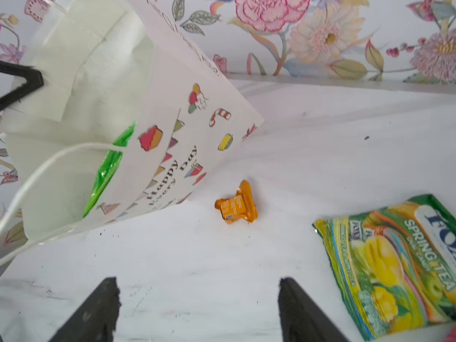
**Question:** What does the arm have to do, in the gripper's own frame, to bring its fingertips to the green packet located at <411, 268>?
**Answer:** Right by 24.1cm, then down by 14.5cm, then forward by 13.4cm.

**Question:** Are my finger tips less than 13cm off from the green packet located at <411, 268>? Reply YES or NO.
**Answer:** NO.

